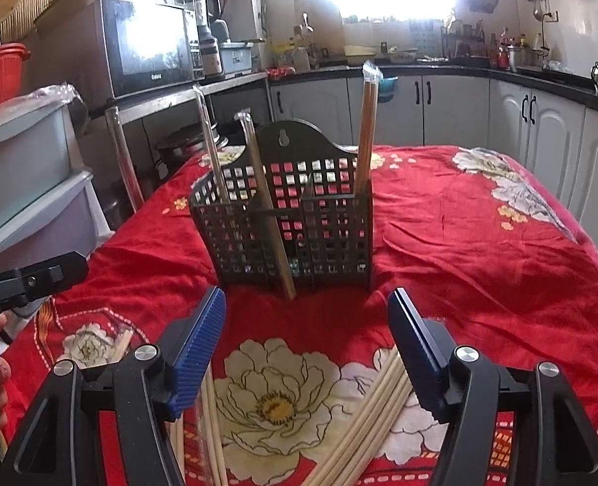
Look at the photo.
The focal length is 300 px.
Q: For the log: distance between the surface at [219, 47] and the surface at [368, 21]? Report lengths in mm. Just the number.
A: 1253
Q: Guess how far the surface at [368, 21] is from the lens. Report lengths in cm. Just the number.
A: 164.4
